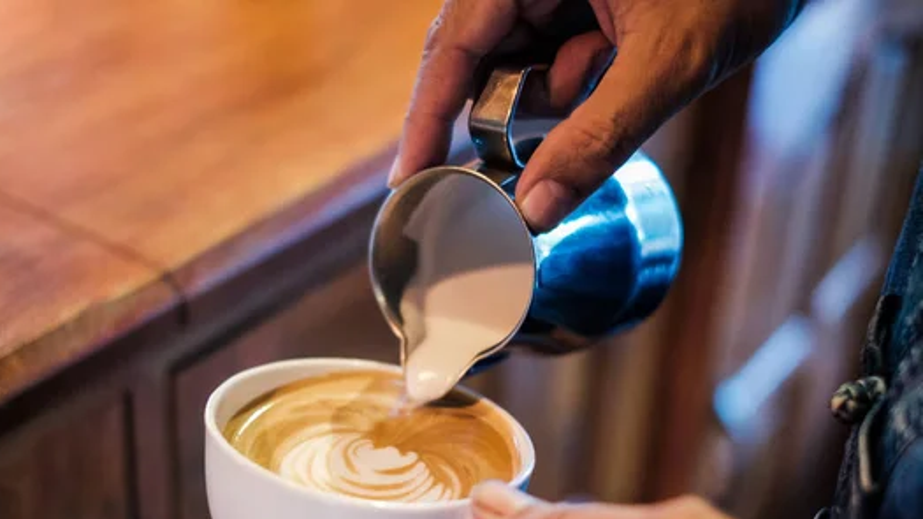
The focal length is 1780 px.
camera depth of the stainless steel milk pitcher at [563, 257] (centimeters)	58.4
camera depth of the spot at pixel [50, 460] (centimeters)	62.5
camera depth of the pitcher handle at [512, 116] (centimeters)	56.8
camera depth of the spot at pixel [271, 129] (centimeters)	73.7
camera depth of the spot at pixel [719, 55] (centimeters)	59.4
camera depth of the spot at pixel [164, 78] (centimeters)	78.3
